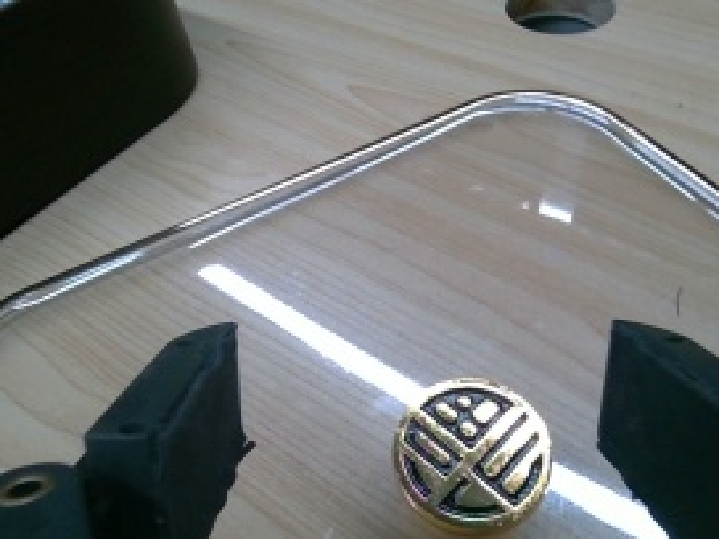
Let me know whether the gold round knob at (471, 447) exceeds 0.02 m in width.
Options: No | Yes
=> Yes
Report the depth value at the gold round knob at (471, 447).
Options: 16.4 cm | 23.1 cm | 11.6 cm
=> 11.6 cm
